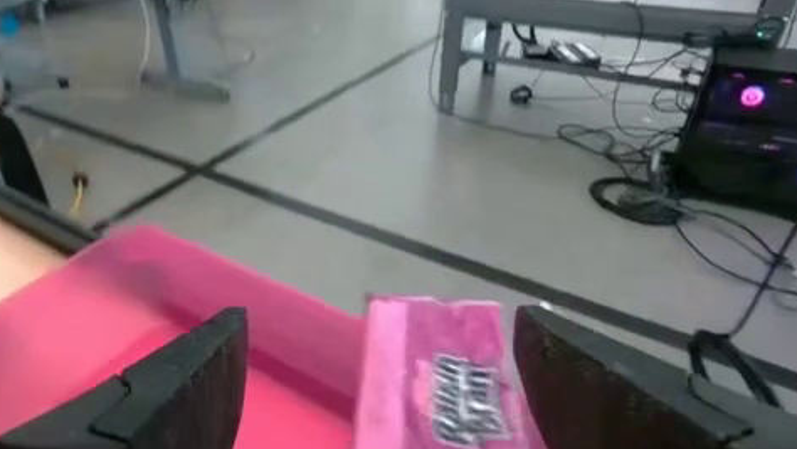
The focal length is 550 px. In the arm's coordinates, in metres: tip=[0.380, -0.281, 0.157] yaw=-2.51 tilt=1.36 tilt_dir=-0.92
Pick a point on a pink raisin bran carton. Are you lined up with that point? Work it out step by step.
Pink raisin bran carton: pixel (439, 409)
Going straight down, the gripper lands at: (380, 420)
Gap right in the image ≈ 0.014 m
Gap up in the image ≈ 0.004 m
Image right, in the arm's axes = (cos(yaw), sin(yaw)) = (cos(-2.51), sin(-2.51)) = (-0.807, -0.590)
Image up, in the arm's axes = (-sin(yaw), cos(yaw)) = (0.590, -0.807)
Move = gap right × image right + gap up × image up = 0.014 × (-0.807, -0.590) + 0.004 × (0.590, -0.807) = (-0.009, -0.011) m
New position = tip + move = (0.380, -0.281) + (-0.009, -0.011) = (0.371, -0.292) m
Distance to move = √((-0.009)² + (-0.011)²) = 0.014 m
Lined up (within 0.02 m)? 0.014 < 0.02, so yes
